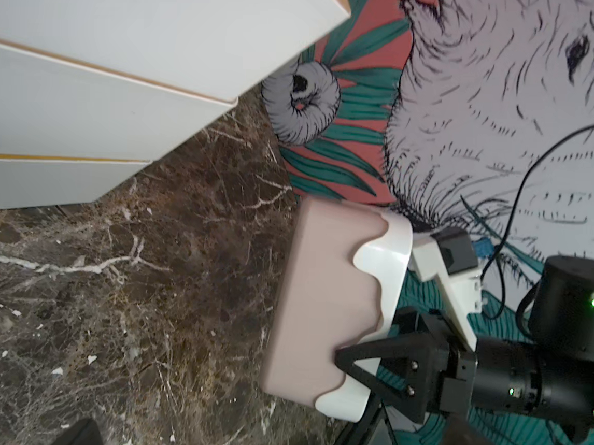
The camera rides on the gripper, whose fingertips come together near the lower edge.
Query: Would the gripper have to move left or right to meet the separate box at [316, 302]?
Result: right
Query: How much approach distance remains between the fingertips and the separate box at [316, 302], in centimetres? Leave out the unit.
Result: 17.6
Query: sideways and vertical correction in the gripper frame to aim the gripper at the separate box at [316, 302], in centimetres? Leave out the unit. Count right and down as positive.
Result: 4.2, 9.0
